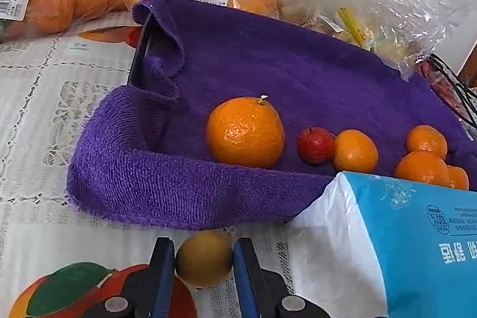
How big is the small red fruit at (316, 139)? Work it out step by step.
Actual span ≈ 2.5 cm
Edges: (316, 126), (316, 165)
Span in pixels = 165 - 126 = 39 px
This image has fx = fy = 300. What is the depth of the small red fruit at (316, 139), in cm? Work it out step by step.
Distance = focal length × actual span / span in pixels = 300 × 2.5 / 39 = 19.2 cm
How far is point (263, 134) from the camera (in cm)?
14.6
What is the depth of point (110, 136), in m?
0.122
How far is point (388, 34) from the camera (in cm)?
24.3
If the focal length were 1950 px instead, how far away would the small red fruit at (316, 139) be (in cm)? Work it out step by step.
Distance = focal length × actual span / span in pixels = 1950 × 2.5 / 39 = 125.0 cm
